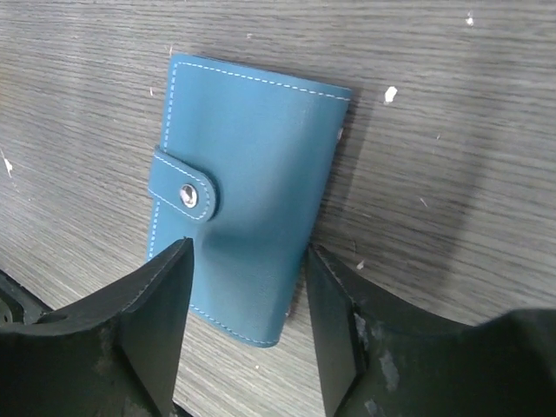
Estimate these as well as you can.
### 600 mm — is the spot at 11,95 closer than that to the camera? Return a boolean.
True

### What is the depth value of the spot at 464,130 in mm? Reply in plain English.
Relative to the camera, the spot at 464,130 sits at a depth of 119 mm.

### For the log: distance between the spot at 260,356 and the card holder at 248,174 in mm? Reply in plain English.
The segment joining the spot at 260,356 and the card holder at 248,174 has a length of 94 mm.

